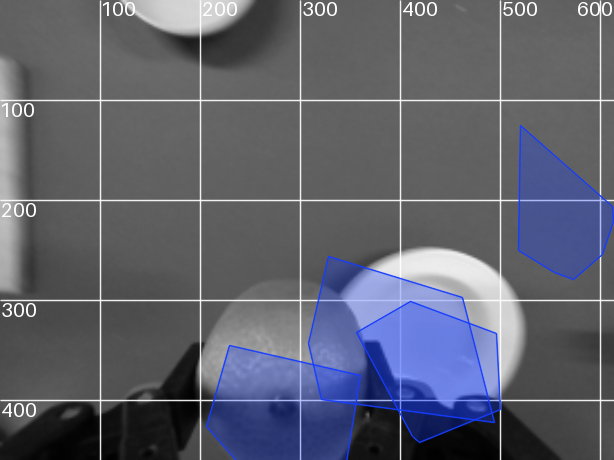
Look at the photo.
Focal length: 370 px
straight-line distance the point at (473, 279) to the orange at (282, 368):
13.7 in
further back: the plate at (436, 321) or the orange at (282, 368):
The plate
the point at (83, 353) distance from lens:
17.2 in
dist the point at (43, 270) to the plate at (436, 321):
17.9 in
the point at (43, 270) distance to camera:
16.2 in
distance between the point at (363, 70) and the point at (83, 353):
17.8 in
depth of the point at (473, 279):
16.5 in
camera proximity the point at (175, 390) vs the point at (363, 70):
The point at (175, 390)
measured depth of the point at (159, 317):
17.0 in
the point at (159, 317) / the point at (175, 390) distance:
13.4 in
